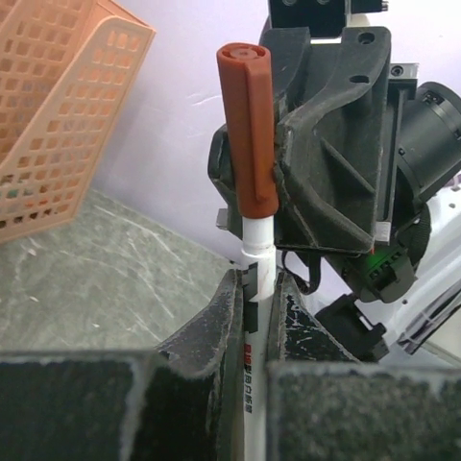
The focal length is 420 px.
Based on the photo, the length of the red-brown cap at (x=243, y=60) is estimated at 42 mm.
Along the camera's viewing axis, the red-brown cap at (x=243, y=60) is 88 mm out.
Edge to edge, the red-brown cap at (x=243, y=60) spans 11 mm.
